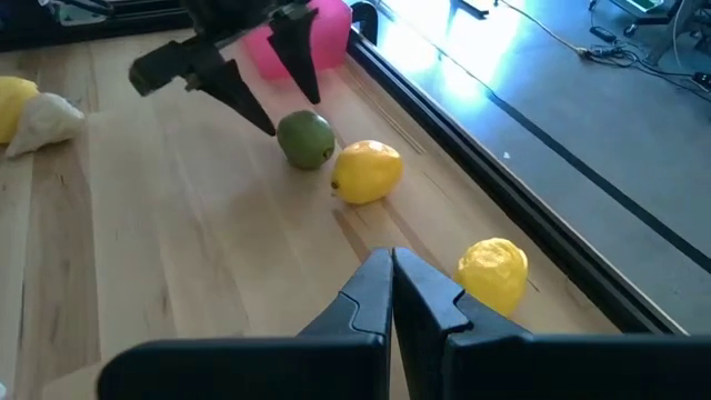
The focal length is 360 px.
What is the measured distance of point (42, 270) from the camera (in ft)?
0.84

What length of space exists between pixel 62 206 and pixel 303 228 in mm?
200

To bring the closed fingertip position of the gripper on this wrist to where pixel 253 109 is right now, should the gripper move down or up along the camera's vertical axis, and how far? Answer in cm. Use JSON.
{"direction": "up", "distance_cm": 9.4}

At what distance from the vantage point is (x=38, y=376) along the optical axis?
21.2 centimetres

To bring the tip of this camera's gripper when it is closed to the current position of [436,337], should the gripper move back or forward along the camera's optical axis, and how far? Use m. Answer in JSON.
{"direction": "back", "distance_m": 0.046}

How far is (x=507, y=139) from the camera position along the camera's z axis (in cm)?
184.2

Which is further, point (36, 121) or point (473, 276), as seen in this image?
point (36, 121)

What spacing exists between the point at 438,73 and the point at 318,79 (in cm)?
199.5

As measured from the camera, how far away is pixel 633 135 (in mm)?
1931

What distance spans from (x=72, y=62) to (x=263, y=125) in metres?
0.32

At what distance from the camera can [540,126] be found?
194.2 cm

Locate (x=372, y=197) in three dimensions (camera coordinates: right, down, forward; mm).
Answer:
(8, -4, 302)

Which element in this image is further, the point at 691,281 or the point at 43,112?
the point at 691,281

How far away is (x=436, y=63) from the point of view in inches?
92.51

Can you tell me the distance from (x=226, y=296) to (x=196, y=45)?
0.18 m

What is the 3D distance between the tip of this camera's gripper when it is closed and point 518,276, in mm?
157

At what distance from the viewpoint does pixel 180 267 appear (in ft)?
0.87

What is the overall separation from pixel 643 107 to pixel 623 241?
1188 mm

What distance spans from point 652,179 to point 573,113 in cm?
54.9

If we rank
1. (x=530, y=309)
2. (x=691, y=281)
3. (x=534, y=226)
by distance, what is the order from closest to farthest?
(x=530, y=309), (x=534, y=226), (x=691, y=281)

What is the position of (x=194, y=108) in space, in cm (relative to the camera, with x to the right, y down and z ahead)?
(-18.5, -10.2, 39.4)

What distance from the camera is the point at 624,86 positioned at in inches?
89.89

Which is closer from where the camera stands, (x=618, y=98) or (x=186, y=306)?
(x=186, y=306)

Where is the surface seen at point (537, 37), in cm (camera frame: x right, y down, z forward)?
(132.6, -125.2, 272.9)

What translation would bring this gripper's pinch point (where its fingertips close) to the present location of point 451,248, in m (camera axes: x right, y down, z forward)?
(0.062, 0.020, 0.185)

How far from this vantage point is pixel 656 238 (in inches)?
57.22

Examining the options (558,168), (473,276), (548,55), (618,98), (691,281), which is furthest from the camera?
(548,55)
